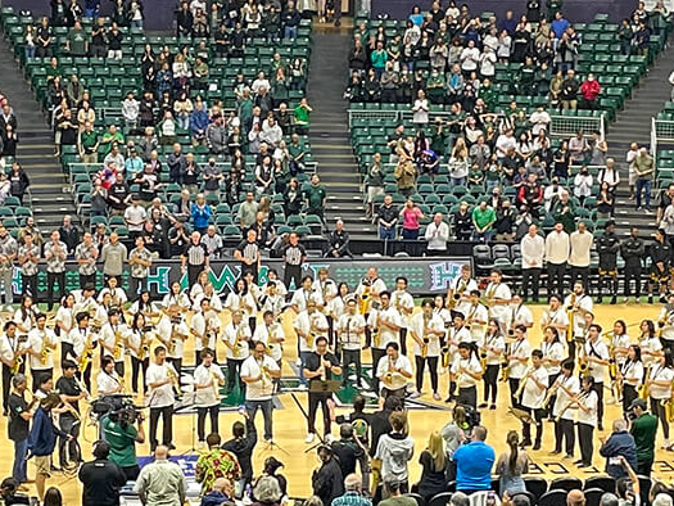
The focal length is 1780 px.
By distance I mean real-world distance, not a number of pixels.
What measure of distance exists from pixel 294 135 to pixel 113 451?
20140 millimetres

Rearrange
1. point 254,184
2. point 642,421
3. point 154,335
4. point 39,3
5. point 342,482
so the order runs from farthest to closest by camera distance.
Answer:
point 39,3
point 254,184
point 154,335
point 642,421
point 342,482

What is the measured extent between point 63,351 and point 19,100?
18376mm

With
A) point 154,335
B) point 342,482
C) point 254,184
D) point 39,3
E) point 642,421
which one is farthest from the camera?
point 39,3

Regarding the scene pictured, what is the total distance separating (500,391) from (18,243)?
10.2 m

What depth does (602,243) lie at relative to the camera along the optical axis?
3455 cm

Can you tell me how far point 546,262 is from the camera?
114 feet

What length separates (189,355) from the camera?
28.5m

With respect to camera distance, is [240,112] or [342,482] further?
[240,112]

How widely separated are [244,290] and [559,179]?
1186 cm

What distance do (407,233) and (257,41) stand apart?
9.30m

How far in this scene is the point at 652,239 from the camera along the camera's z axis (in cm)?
3683

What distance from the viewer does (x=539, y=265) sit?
34.5 meters

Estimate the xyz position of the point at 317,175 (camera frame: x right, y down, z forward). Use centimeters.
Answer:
(-43, -171, 3931)

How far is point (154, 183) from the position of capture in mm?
36464

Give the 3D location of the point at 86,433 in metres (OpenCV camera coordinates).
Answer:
(-3.48, 2.51, 24.55)

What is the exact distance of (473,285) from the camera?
27.3m

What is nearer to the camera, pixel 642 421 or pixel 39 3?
pixel 642 421

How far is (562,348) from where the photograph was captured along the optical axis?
23934mm

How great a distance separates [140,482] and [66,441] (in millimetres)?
5390

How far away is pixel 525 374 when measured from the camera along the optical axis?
24444 mm

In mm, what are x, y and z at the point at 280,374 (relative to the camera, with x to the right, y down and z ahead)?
(-763, 1640, 24006)
